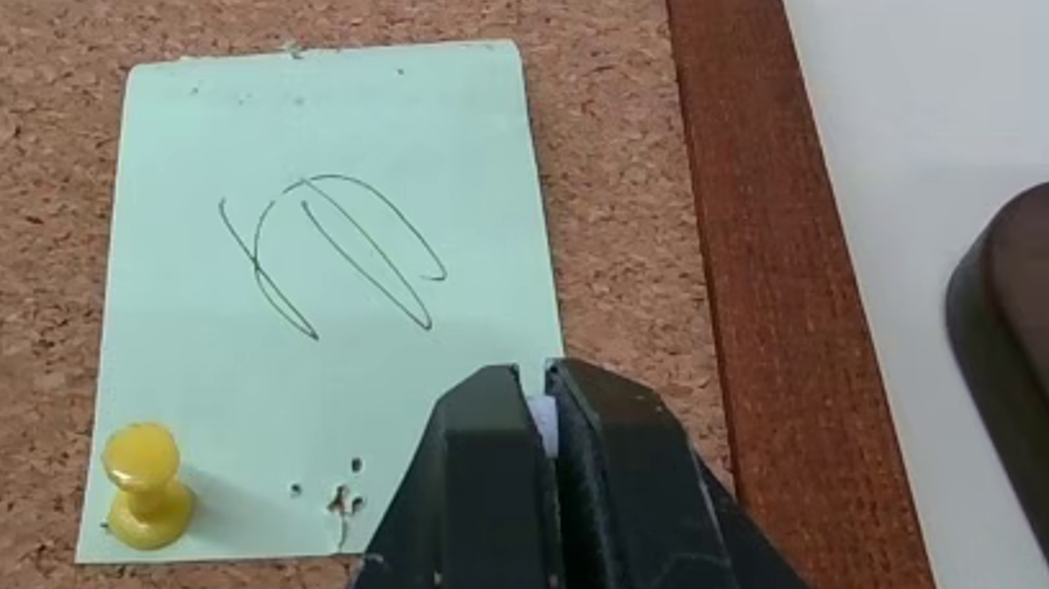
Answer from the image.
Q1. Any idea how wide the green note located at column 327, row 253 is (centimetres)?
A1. The green note located at column 327, row 253: about 4.9 centimetres.

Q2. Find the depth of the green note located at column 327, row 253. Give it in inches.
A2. Estimated at 4.6 inches.

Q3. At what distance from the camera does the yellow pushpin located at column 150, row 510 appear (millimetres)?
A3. Close to 94 millimetres.

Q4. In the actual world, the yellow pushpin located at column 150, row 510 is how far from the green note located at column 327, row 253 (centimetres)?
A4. 3.6 centimetres or so.

